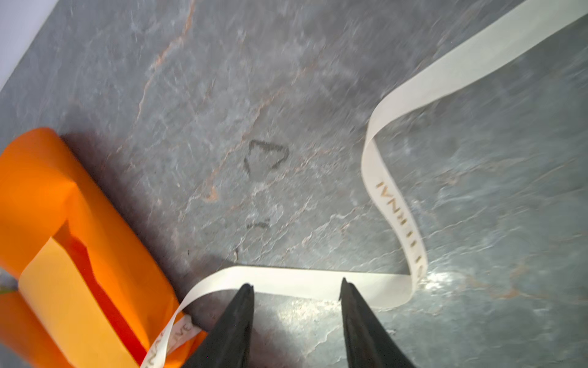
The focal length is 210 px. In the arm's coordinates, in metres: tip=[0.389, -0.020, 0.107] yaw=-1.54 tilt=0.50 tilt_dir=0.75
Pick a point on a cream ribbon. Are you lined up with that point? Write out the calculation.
Cream ribbon: at (537, 18)
Going straight down, the gripper lands at: (330, 228)
Error right in the image ≈ 0.124 m
Error up in the image ≈ 0.137 m
Image right, in the arm's axes = (cos(yaw), sin(yaw)) = (cos(-1.54), sin(-1.54)) = (0.031, -1.000)
Image up, in the arm's axes = (-sin(yaw), cos(yaw)) = (1.000, 0.031)
Move = error right × image right + error up × image up = 0.124 × (0.031, -1.000) + 0.137 × (1.000, 0.031) = (0.141, -0.120) m
Goal = tip + move = (0.389, -0.020) + (0.141, -0.120) = (0.530, -0.140) m
Length of the move = √(0.141² + (-0.120)²) = 0.185 m
Lined up (within 0.02 m)? 0.185 ≥ 0.02, so no
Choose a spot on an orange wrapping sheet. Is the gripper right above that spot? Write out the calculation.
Orange wrapping sheet: at (58, 215)
Going straight down, the gripper lands at: (330, 228)
Error right in the image ≈ -0.300 m
Error up in the image ≈ -0.005 m (measured in the arm's xy plane; from this camera angle, the point appears above the landing spot)
Image right, in the arm's axes = (cos(yaw), sin(yaw)) = (cos(-1.54), sin(-1.54)) = (0.031, -1.000)
Image up, in the arm's axes = (-sin(yaw), cos(yaw)) = (1.000, 0.031)
Move = error right × image right + error up × image up = -0.300 × (0.031, -1.000) + (-0.005) × (1.000, 0.031) = (-0.014, 0.300) m
Goal = tip + move = (0.389, -0.020) + (-0.014, 0.300) = (0.375, 0.280) m
Length of the move = √((-0.014)² + 0.300²) = 0.300 m
Lined up (within 0.02 m)? 0.300 ≥ 0.02, so no
